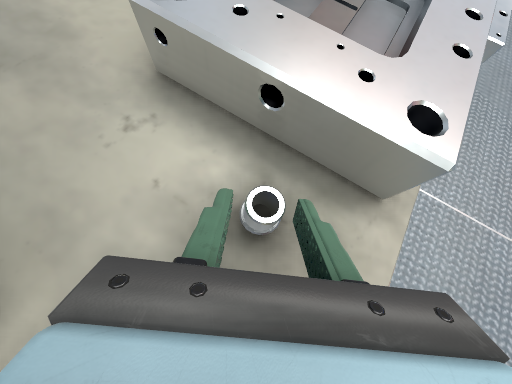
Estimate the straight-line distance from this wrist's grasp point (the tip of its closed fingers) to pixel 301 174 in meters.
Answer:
0.064

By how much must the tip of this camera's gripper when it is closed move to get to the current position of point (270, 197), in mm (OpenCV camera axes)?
(5, -6, 7)

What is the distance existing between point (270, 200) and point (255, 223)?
2.7 cm

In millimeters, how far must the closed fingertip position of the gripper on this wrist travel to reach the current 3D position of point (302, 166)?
71

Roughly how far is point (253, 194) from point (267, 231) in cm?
3.8

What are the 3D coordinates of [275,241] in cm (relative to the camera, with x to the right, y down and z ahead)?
(1.6, 4.2, 17.3)

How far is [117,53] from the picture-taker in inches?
8.74

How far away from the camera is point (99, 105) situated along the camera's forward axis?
0.199 meters

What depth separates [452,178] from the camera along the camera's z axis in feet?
2.890

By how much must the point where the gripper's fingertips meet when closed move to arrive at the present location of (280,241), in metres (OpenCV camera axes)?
(0.015, 0.032, 0.021)

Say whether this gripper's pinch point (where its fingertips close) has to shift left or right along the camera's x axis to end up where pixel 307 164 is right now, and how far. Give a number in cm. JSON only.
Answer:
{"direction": "right", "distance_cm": 4.5}

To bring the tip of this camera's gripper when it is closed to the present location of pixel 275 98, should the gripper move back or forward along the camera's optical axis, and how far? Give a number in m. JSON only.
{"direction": "forward", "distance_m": 0.025}

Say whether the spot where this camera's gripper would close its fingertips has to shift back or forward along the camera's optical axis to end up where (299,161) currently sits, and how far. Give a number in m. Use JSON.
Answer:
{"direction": "forward", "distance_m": 0.049}

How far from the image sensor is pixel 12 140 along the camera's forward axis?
17.9 centimetres

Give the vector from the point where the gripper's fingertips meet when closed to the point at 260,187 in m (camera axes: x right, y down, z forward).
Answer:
(-0.003, -0.013, -0.002)

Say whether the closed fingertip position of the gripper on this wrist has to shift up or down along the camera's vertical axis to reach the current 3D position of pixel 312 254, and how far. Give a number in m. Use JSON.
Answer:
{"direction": "down", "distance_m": 0.022}

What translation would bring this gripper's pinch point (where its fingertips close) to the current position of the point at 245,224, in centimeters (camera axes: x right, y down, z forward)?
(-1.5, 1.7, 1.6)

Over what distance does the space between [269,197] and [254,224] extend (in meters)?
0.025

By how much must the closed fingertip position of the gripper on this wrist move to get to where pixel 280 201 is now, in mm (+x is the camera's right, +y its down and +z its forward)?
(12, -3, -4)

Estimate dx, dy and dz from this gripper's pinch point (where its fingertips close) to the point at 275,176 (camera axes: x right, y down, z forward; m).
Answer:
(0.012, -0.025, 0.041)
